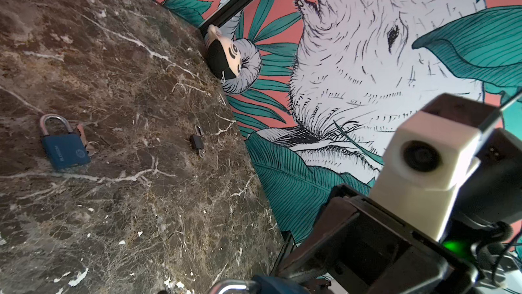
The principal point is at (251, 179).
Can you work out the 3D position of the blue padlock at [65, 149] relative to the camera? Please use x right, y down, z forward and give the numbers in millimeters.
(-208, -27, 255)
